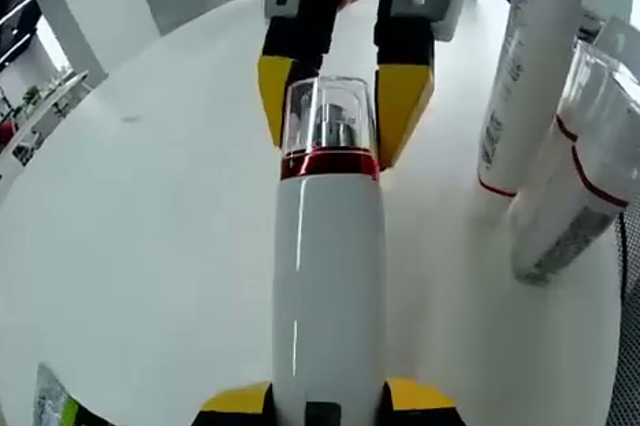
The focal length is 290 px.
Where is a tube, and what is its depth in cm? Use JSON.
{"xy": [328, 281], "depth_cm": 9.2}
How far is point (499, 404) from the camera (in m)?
0.108
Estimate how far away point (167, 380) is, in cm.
14.3
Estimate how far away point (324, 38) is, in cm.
12.0
